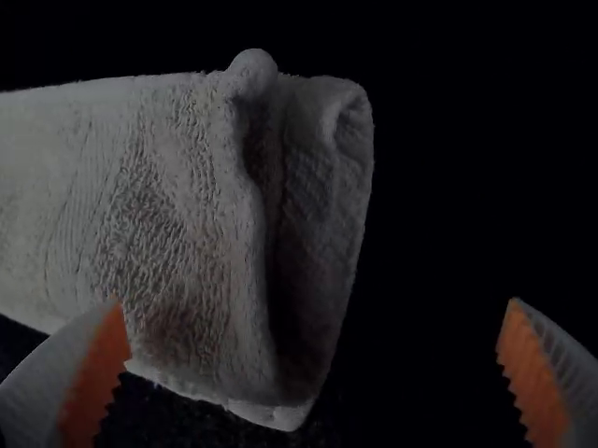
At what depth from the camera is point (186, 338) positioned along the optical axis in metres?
0.127

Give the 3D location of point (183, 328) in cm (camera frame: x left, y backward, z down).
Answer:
(3.1, -12.7, 2.4)

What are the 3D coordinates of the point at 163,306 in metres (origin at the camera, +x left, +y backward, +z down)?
(0.036, -0.128, 0.019)

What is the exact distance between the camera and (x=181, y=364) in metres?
0.127

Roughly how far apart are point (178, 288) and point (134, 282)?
1.4 cm

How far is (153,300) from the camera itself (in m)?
0.128

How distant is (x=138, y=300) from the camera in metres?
0.129

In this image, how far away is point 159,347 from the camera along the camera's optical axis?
12.8 centimetres

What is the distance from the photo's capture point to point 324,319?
0.126m

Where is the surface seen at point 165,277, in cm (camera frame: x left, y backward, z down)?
(3.6, -12.8, 1.1)

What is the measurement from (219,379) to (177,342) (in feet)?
0.047

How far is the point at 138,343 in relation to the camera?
0.129m

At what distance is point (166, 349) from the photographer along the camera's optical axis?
5.02 inches

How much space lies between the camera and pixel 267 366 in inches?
4.71
